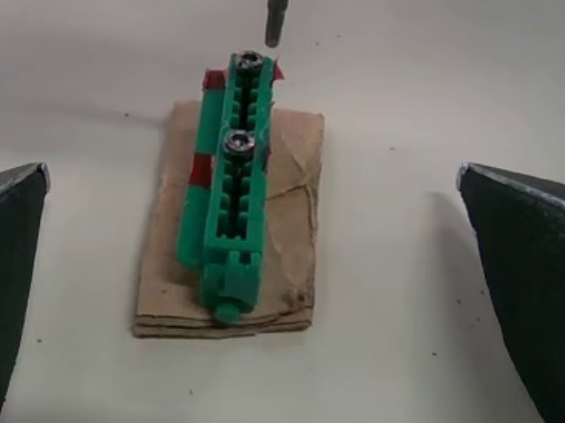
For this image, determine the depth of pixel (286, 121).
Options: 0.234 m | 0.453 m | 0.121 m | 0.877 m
0.121 m
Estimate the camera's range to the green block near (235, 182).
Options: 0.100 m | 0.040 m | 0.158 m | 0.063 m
0.100 m
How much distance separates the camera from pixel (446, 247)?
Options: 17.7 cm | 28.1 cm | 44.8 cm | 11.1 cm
11.1 cm
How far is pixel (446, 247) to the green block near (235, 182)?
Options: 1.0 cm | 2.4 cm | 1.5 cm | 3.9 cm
3.9 cm
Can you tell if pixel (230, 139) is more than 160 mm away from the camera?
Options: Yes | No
No
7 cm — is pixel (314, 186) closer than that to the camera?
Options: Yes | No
No
